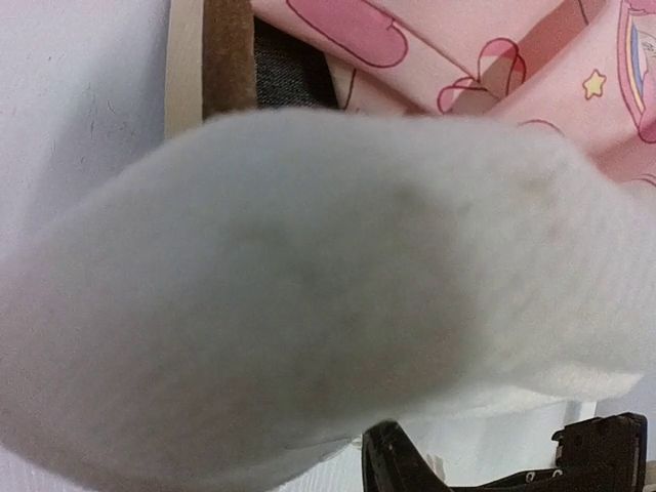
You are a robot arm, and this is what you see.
Input: how far away is the spot at pixel <67, 153> from the camera in this shot
Roughly is fine. Reply in plain English.
Output: That's 12 centimetres.
Input: Give an estimate of the distance between the spot at pixel <80, 55> and the spot at pixel <567, 450>. Roughly is fine. Reply in plain English.
Output: Somewhere around 32 centimetres.
Input: What's the distance from my viewpoint to the spot at pixel <166, 18>? Roughly is fine. Reply in plain English.
Output: Roughly 15 centimetres.
Input: How far is the spot at pixel <567, 450> from me, looking through this camera? Roughly is fine. Reply in plain English.
Output: It's roughly 13 centimetres from the lens.
Input: Between the spot at pixel <67, 153> and the spot at pixel <146, 68>, what's the distance? Roughly is fine. Reply in plain English.
Output: About 6 centimetres.
Input: Tell me the distance from the viewpoint to the spot at pixel <96, 129>. Roughly is fine. Reply in plain English.
Output: Close to 13 centimetres.
Input: how far away is the spot at pixel <80, 55> from the camera in this shot
Roughly is fine. Reply in plain English.
Output: I'd estimate 13 centimetres.
Input: Camera-to-spot at pixel <146, 68> range? Roughly is fine. Reply in plain English.
Output: Depth: 14 centimetres.
